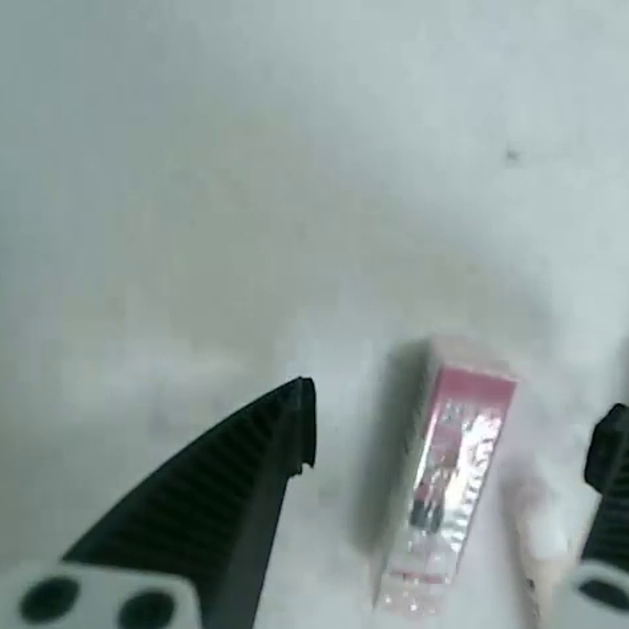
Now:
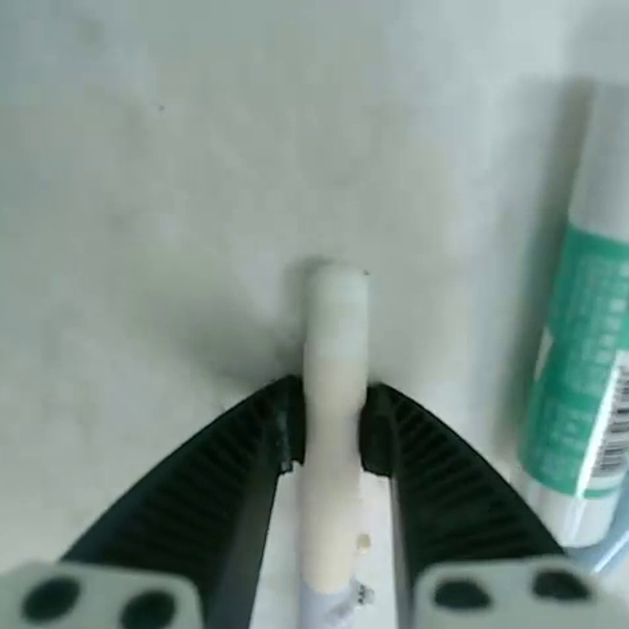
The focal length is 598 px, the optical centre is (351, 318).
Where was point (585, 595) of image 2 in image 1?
on the gripper
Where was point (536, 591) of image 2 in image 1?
on the gripper
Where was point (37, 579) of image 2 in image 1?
on the gripper
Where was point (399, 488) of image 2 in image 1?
on the gripper
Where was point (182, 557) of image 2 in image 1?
on the gripper
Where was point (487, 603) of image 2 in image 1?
on the gripper
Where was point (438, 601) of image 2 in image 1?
on the gripper
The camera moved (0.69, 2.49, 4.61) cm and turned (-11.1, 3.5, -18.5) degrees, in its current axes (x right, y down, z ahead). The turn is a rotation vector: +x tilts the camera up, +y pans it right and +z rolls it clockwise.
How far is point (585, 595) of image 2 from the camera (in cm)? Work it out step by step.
In image 1: it moves with the camera, so can't triangulate
Depth ≈ 7.5 cm
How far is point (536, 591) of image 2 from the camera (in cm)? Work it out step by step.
In image 1: it moves with the camera, so can't triangulate
Depth ≈ 7.6 cm
